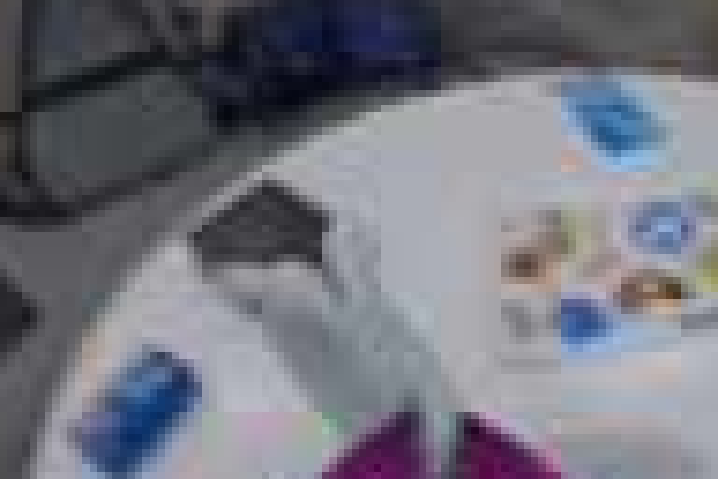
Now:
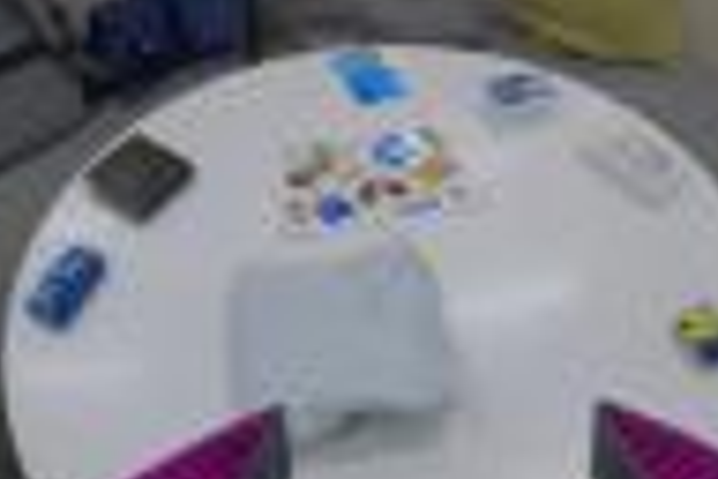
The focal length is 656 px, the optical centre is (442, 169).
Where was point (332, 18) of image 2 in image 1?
[527, 41]
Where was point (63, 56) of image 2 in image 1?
[189, 68]
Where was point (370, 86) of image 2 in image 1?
[614, 127]
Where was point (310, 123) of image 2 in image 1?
[529, 179]
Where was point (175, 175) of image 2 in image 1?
[325, 244]
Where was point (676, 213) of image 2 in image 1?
out of view
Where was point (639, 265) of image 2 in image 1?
out of view
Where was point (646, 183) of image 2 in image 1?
out of view
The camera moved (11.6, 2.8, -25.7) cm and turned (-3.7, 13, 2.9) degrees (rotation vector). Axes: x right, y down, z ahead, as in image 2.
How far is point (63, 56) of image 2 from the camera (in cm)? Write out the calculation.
In image 1: (189, 68)
Lens distortion: too large to triangulate
Depth by eye ≈ 114.2 cm
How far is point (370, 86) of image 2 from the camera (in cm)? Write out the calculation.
In image 1: (614, 127)
Lens distortion: small
With the camera's turn undone = (614, 127) rotated by (3.7, -13, -2.9) degrees = (459, 81)
Shift in x = 459 - 370 = 89 px
Pixels from centre = 459 - 442 = 17 px
Depth = (focal length * move right - pixels from centre * move ahead) / shift = (656 * 11.6 - 17 * (-25.7)) / 89 = (7609.6 - (-436.9)) / 89 = 8046.5 / 89 = 90.4 cm
